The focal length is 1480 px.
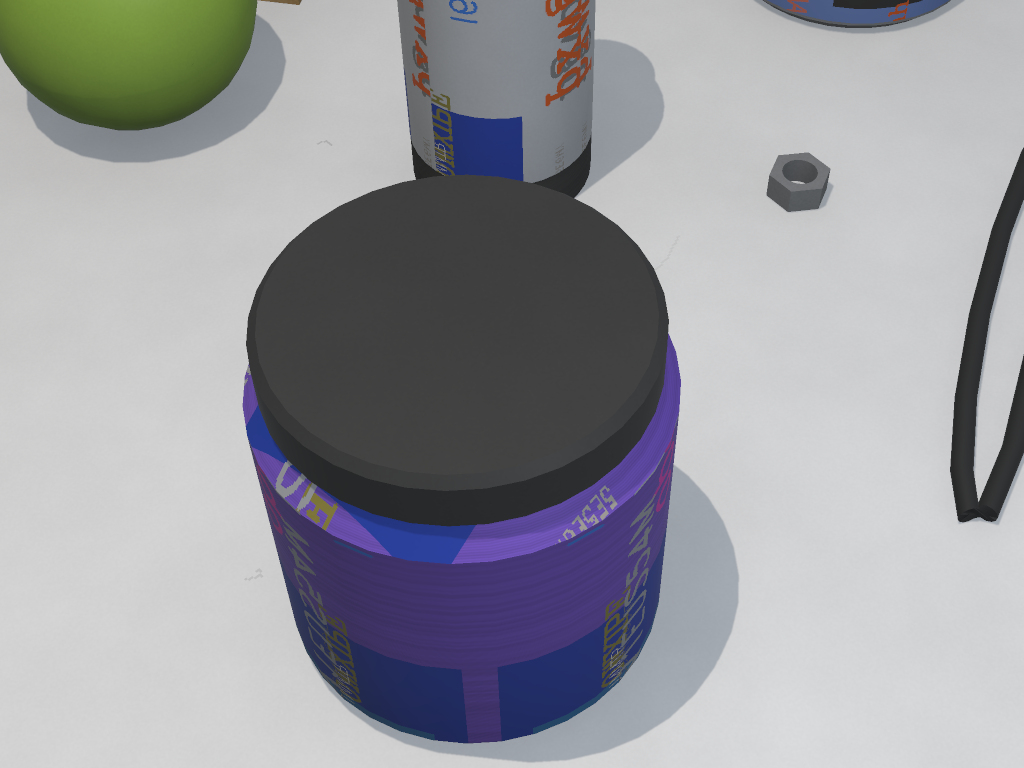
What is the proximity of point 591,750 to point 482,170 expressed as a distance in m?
0.172

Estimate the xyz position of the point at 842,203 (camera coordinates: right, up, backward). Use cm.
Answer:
(9.9, 5.4, -44.2)

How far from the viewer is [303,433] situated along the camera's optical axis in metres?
0.266

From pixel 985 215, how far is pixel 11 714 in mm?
300

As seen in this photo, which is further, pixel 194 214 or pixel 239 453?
pixel 194 214

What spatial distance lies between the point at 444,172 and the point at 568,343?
16.5cm

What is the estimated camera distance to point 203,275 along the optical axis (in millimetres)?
428

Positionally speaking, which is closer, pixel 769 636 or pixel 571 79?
pixel 769 636

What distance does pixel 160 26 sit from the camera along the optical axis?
420 millimetres

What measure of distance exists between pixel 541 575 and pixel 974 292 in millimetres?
197

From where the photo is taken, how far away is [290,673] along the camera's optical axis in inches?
13.58

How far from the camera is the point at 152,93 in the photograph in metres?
0.433

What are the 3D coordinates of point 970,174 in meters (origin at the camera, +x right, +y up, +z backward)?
(0.139, 0.064, -0.448)

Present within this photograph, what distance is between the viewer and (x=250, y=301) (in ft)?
1.381

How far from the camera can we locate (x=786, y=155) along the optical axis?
0.443m

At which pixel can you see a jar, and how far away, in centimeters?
(465, 451), 26.1 centimeters

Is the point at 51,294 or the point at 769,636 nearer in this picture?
the point at 769,636

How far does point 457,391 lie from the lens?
270 millimetres
